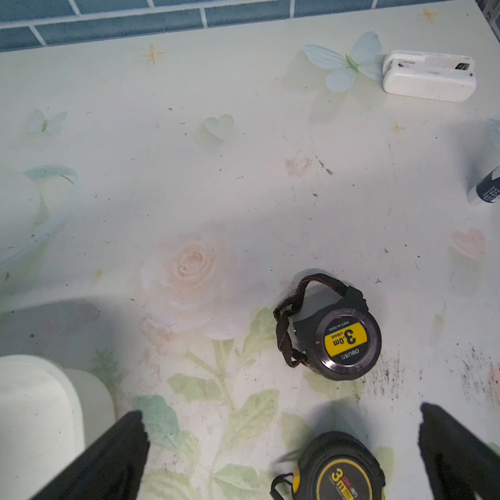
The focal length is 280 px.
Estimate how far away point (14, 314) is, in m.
0.258
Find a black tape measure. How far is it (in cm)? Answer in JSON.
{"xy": [339, 334], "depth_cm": 22.5}
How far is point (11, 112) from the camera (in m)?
0.326
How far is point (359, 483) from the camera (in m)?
0.192
